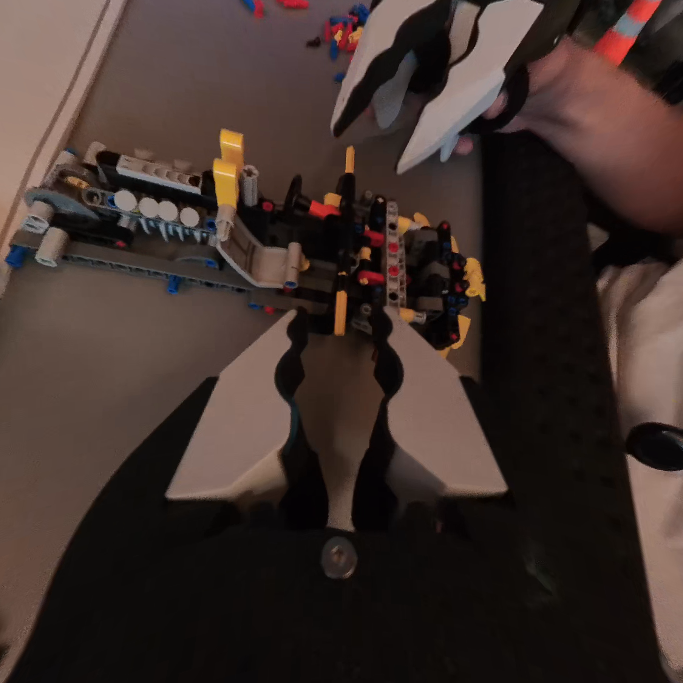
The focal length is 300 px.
straight-line distance the partly built lego model at 279,254 to the grey table at 98,376:
10.2 centimeters
straight-line distance the surface at 588,129 to the surface at 17,570:
44.4 centimeters
straight-line distance the surface at 277,303 to the surface at 635,6:
225.3 centimeters
straight-line distance the surface at 63,295 to the surface at 205,259:
6.6 centimeters
depth of the partly built lego model at 279,254:
16.5 centimeters
distance camera to the grey table at 98,376:
13.8 centimeters
depth to the surface at 17,570:
11.1 centimeters
